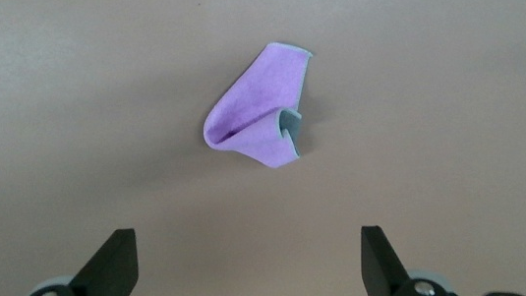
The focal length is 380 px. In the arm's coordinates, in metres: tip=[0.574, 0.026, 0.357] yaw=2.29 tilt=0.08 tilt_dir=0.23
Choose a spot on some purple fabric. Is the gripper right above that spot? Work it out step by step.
Purple fabric: pixel (252, 121)
Going straight down, the gripper lands at: (274, 89)
Gap right in the picture ~ -0.030 m
Gap up in the picture ~ -0.044 m
Picture right, in the arm's axes = (cos(yaw), sin(yaw)) = (cos(2.29), sin(2.29)) = (-0.659, 0.752)
Picture up, in the arm's axes = (-sin(yaw), cos(yaw)) = (-0.752, -0.659)
Move = gap right * picture right + gap up * picture up = -0.030 * (-0.659, 0.752) + (-0.044) * (-0.752, -0.659) = (0.053, 0.006) m
New position = tip + move = (0.574, 0.026) + (0.053, 0.006) = (0.627, 0.032) m
Length of the move = sqrt(0.053**2 + 0.006**2) = 0.053 m
Lined up (within 0.02 m)? 0.053 >= 0.02, so no
